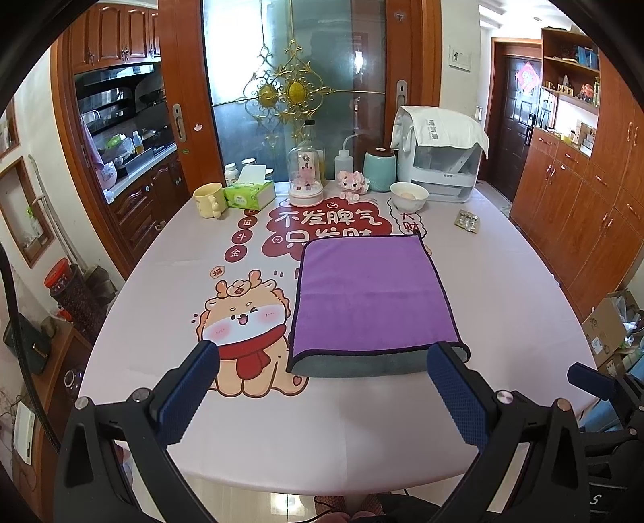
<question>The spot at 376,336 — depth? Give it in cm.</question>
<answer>Roughly 39.5 centimetres from the viewpoint.</answer>
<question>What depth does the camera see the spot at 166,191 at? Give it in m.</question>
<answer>Looks like 1.645 metres.</answer>
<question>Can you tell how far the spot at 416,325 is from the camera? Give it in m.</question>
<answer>Close to 0.406 metres.</answer>
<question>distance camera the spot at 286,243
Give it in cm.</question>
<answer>Close to 59.1 centimetres.</answer>
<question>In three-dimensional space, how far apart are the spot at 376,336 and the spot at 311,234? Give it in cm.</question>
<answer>~32.1 centimetres</answer>
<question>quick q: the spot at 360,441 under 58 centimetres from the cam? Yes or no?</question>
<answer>Yes.</answer>
